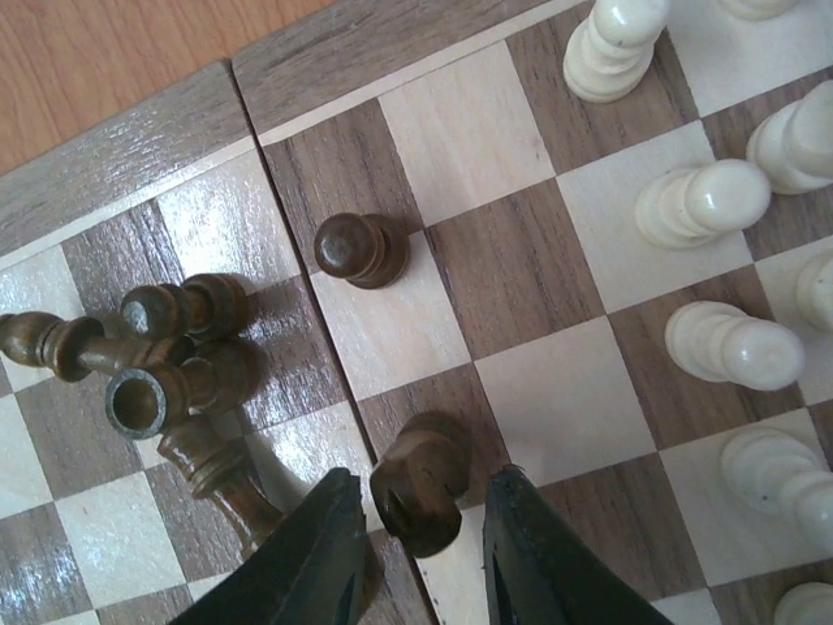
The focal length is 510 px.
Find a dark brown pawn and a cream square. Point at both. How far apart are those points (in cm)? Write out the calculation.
Dark brown pawn: at (206, 309), depth ≈ 10.7 cm
Cream square: at (560, 389), depth ≈ 10.8 cm
Offset in the image plane ≈ 7.7 cm
Depth offset = 10.8 − 10.7 = 0.1 cm
Total distance = √(offset in the image plane² + depth offset²) = √(7.7² + 0.1²) = 7.7 cm
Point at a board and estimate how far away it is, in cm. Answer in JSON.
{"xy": [432, 116], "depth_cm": 10.9}
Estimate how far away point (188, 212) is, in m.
0.121
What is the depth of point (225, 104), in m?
0.117
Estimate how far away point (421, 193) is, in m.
0.111
